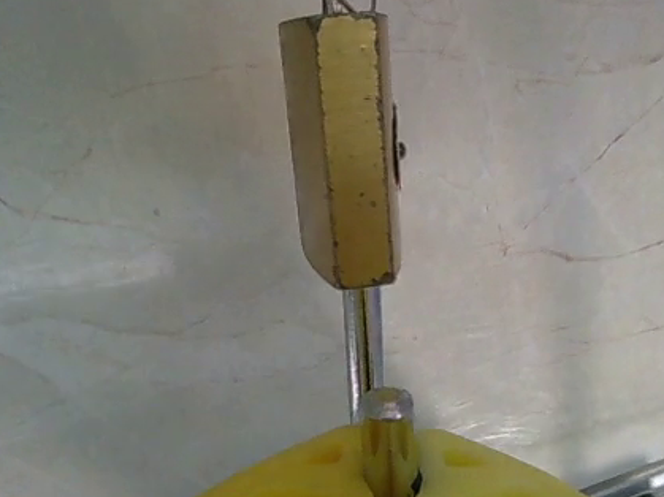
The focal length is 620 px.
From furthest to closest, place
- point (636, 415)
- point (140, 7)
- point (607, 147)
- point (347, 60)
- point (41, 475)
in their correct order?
1. point (636, 415)
2. point (607, 147)
3. point (41, 475)
4. point (140, 7)
5. point (347, 60)

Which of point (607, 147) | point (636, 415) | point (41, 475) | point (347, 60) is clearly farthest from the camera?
point (636, 415)

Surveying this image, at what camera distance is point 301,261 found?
0.16 m

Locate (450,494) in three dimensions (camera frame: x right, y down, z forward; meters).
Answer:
(0.014, 0.028, 0.071)

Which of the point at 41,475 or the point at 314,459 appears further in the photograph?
the point at 41,475

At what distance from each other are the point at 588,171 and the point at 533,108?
34mm

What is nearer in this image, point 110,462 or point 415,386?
point 110,462

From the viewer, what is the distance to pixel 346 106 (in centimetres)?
7.8

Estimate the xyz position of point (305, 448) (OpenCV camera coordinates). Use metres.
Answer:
(-0.003, 0.027, 0.085)

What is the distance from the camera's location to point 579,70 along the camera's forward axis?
173mm

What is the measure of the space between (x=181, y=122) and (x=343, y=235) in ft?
0.23

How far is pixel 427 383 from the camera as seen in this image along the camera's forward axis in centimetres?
20.0

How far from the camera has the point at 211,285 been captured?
0.16 m

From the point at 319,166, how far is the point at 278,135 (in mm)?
69

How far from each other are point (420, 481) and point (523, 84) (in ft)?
0.41

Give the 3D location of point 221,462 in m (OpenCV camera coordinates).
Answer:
(-0.031, 0.061, 0.182)

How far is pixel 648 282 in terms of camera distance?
224 mm

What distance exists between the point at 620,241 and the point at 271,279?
124 millimetres

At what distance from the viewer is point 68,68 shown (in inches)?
4.97

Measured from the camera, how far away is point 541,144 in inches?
7.03

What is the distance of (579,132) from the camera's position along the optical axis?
0.597 ft

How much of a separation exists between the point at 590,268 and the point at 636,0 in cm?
8.7

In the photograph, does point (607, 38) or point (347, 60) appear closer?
point (347, 60)
